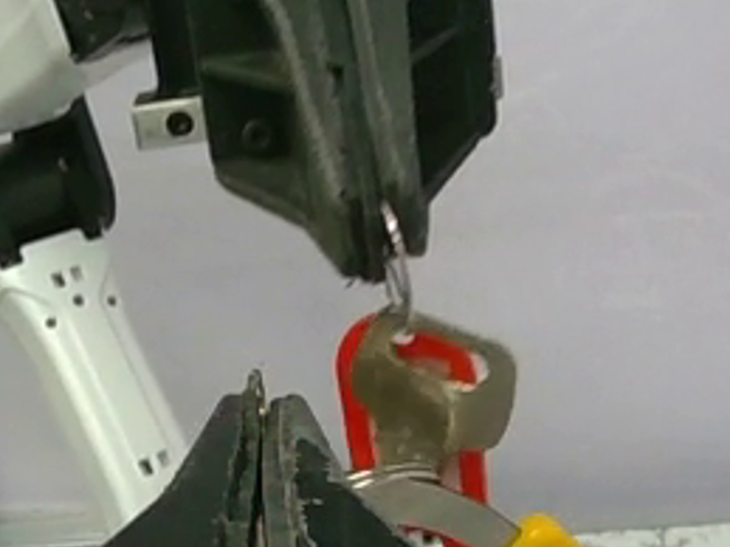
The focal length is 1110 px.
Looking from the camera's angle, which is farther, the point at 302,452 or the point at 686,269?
the point at 686,269

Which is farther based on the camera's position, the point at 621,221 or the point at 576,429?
the point at 576,429

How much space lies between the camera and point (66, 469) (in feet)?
2.811

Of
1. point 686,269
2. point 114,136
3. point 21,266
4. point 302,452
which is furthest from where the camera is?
point 686,269

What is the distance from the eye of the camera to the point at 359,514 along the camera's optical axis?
101 mm

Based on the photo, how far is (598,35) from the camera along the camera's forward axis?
0.750 metres

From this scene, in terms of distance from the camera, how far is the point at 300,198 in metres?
0.197

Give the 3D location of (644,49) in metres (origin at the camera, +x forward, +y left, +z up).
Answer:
(0.755, -0.185, 0.150)

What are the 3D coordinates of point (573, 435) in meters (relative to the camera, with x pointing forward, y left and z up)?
(0.862, -0.158, -0.125)

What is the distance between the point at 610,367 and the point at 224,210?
1.020 feet

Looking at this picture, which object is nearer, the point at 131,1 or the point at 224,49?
the point at 224,49

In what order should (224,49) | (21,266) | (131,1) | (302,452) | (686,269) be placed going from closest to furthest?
(302,452) → (224,49) → (131,1) → (21,266) → (686,269)

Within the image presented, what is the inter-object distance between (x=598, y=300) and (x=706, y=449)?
0.510 feet

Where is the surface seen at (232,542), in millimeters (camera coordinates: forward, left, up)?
(93, 11, -23)

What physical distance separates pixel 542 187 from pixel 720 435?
0.249 m

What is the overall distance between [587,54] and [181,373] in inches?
14.67

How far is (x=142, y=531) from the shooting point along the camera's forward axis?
0.310 feet

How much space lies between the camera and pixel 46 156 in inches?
21.52

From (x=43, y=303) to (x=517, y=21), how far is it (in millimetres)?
380

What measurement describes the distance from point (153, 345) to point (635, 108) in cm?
38.5

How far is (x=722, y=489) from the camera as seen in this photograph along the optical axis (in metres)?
0.884

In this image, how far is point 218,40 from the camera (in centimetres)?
21.7

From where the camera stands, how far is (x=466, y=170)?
781 mm
